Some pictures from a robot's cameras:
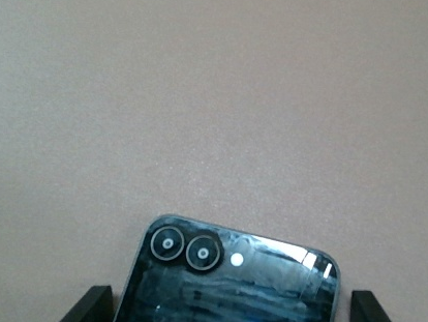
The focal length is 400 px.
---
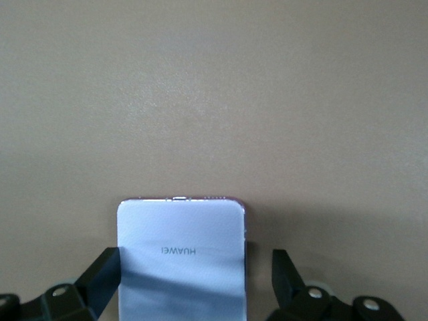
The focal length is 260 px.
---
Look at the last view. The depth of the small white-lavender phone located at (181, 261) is 144mm.
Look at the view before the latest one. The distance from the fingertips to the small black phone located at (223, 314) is 28mm.
